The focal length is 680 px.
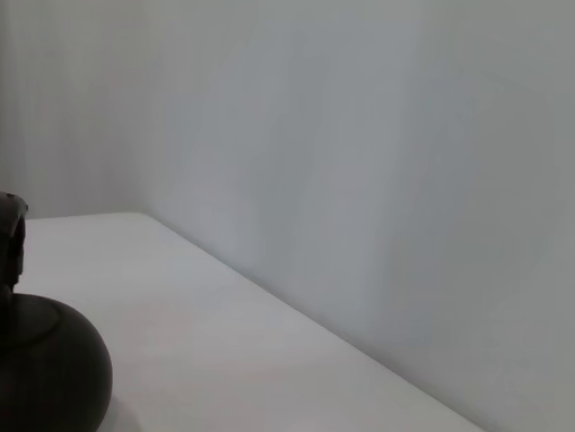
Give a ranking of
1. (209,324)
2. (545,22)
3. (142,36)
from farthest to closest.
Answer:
(142,36), (209,324), (545,22)

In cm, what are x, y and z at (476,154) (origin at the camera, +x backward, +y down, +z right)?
(-44.4, -4.0, 12.1)

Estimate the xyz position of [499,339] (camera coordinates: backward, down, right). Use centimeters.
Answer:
(-44.7, 8.0, 13.7)

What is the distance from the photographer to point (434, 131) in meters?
0.470

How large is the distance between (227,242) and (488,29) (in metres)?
0.369

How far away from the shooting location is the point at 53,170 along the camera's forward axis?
3.699 feet

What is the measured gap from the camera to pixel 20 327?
0.349 meters

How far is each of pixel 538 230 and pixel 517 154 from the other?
47 millimetres

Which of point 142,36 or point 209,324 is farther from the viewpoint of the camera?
point 142,36

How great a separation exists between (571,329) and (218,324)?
28.4cm

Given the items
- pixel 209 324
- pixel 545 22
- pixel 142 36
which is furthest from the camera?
pixel 142 36

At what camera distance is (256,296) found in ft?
2.100

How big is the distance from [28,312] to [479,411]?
0.297 meters

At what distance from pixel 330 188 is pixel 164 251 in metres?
0.252

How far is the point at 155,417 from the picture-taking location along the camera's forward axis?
44.4cm

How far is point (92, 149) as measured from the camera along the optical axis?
3.206 ft

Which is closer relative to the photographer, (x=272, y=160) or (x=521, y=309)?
(x=521, y=309)

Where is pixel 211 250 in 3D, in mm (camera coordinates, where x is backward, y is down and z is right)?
(-743, 38, -83)

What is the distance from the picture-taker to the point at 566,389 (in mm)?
412

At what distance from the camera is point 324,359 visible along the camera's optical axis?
536 mm

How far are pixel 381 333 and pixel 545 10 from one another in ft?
0.858

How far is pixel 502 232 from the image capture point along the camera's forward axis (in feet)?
1.430

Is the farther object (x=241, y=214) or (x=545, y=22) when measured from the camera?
(x=241, y=214)
